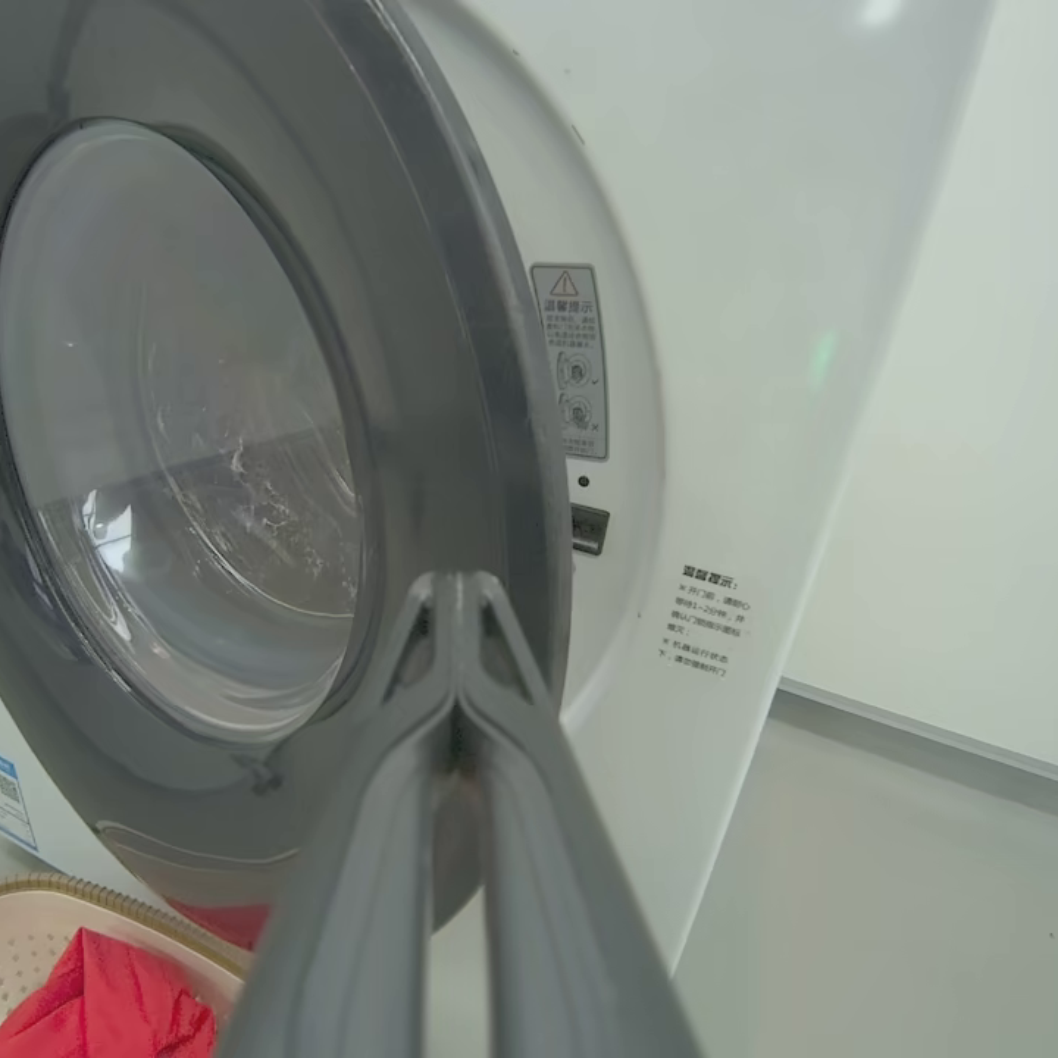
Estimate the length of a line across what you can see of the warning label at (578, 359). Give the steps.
Real size ≈ 7.4 cm
Endpoints: (560, 265), (597, 458)
Size in the image = √((597 − 560)² + (458 − 265)²) = 197 px
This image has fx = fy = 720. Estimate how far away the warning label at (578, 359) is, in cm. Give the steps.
Distance from the camera = focal length × real size ÷ size in the image = 720 × 7.4 ÷ 197 = 27.0 cm
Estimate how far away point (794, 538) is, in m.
0.247
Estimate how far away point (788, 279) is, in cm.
22.2
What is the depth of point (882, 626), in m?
0.786
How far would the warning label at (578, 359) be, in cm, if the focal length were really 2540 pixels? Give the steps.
Distance from the camera = focal length × real size ÷ size in the image = 2540 × 7.4 ÷ 197 = 95.4 cm
